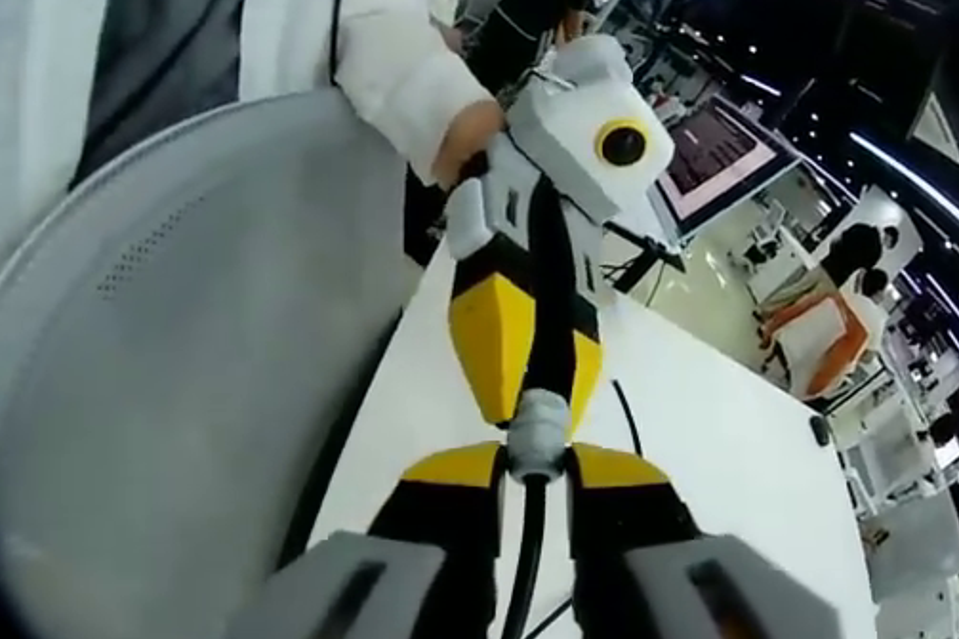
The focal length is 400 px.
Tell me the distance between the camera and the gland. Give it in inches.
about 4.7 inches
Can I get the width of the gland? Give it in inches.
about 0.7 inches
